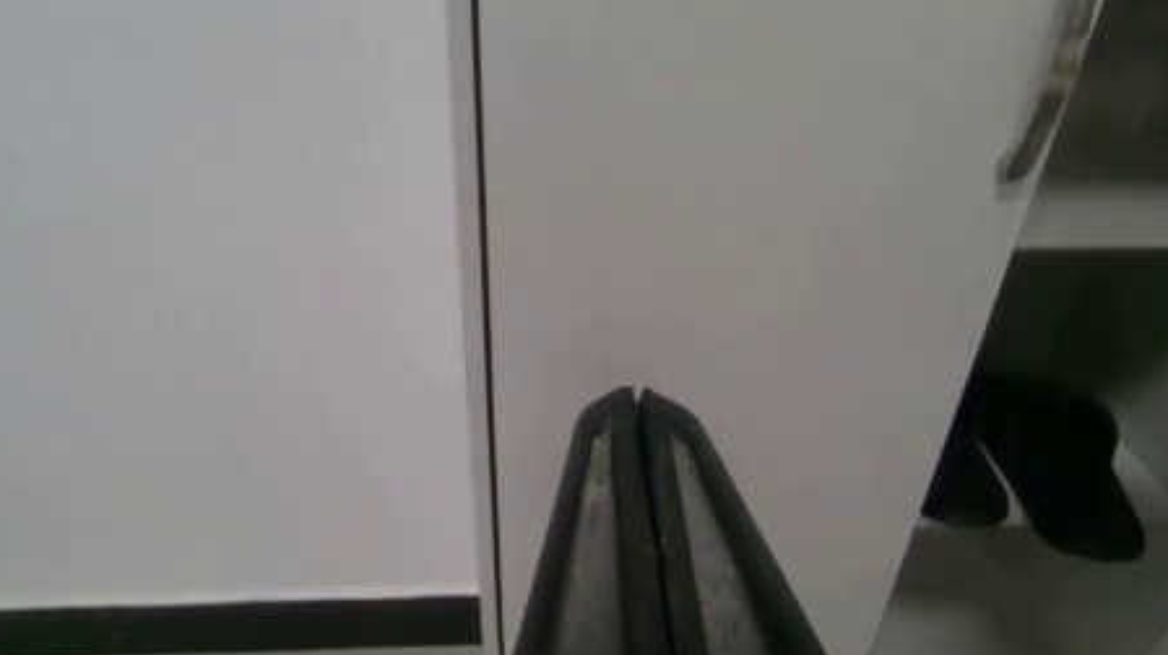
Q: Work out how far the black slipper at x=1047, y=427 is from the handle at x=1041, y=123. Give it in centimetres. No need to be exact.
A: 32 centimetres
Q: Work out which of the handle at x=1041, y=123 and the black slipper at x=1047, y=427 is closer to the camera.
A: the handle
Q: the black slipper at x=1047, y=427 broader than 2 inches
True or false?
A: true
